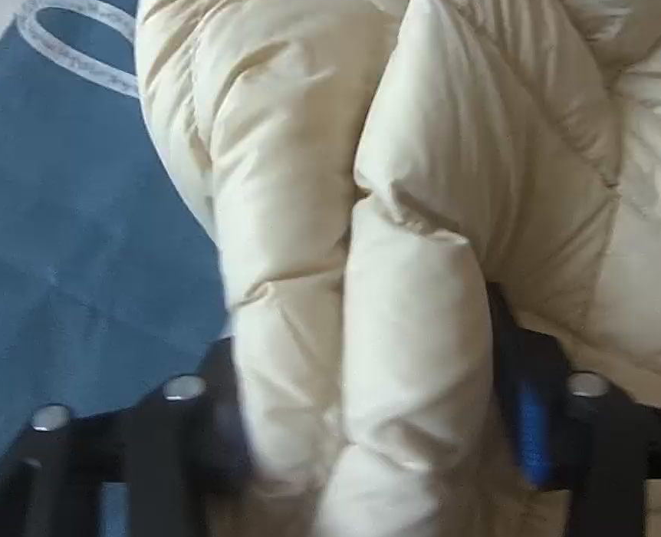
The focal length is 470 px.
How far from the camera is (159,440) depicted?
0.239 ft

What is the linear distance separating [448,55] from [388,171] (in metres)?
0.031

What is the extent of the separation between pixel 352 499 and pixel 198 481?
2.6cm

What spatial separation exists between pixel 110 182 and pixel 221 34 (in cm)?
5.5

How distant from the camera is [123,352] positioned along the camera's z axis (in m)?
0.122

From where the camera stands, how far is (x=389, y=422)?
0.256ft

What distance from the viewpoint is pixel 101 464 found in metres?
0.075

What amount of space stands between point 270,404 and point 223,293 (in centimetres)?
5.8

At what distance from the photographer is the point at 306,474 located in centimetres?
7.9

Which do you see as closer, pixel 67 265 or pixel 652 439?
pixel 652 439

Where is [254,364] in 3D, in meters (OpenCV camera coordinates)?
(-0.014, 0.018, 0.086)

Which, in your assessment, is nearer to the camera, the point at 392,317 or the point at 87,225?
the point at 392,317

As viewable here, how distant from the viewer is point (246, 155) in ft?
0.301

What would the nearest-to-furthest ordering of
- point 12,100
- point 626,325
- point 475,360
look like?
1. point 475,360
2. point 12,100
3. point 626,325

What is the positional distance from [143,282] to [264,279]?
0.175 ft

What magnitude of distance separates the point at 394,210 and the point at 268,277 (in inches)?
1.07

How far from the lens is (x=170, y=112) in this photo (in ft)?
0.337

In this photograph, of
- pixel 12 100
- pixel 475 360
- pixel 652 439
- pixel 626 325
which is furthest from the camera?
pixel 626 325

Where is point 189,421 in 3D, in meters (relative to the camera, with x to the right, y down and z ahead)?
(-0.025, 0.028, 0.079)

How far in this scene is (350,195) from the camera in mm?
94

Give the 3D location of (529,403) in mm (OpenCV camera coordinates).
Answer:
(34, 25, 76)

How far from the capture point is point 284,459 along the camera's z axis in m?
0.079
